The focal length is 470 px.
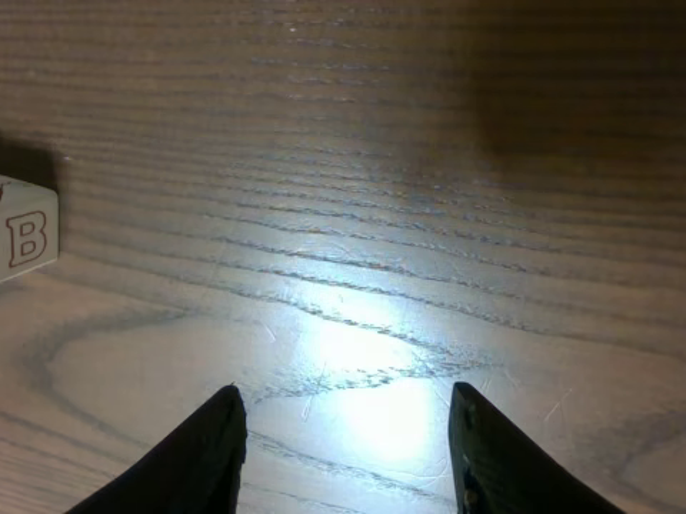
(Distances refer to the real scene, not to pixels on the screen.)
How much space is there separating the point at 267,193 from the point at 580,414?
0.130 m

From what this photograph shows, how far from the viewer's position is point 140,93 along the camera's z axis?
0.515 feet

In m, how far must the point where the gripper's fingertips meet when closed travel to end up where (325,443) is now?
0.097

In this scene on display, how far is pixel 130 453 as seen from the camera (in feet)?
0.689

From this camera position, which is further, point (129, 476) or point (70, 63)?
point (70, 63)

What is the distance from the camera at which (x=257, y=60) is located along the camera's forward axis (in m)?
0.145

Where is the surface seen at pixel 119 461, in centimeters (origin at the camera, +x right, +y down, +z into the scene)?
(-10.4, 9.5, 21.3)

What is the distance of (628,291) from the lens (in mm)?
141

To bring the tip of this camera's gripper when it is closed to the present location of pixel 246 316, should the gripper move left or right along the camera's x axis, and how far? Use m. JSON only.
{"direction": "left", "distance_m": 0.035}

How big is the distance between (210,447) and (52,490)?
8.77 inches

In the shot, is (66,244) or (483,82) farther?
(66,244)

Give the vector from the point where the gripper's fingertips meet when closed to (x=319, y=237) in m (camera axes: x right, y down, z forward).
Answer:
(-0.007, -0.041, 0.063)

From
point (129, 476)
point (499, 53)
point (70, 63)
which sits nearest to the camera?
point (129, 476)

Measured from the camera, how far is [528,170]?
137 mm

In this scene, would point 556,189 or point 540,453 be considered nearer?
point 540,453

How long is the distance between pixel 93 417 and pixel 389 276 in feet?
0.505

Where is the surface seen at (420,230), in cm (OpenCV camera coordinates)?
(2.5, -0.9, 15.0)

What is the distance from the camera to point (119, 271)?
0.181 metres

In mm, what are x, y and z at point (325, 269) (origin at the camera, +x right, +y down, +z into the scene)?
(-6, 4, 161)

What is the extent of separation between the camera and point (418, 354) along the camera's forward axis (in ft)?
0.535

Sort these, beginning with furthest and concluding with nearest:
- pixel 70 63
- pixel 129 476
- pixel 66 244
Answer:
pixel 66 244 > pixel 70 63 > pixel 129 476

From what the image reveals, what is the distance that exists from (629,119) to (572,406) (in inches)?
3.65

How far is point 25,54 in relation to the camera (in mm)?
162

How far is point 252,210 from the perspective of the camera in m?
0.161

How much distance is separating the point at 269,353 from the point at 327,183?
0.070m

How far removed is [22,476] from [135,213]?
0.166 m

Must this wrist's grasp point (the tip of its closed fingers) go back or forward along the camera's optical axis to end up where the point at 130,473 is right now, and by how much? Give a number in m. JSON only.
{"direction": "back", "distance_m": 0.033}
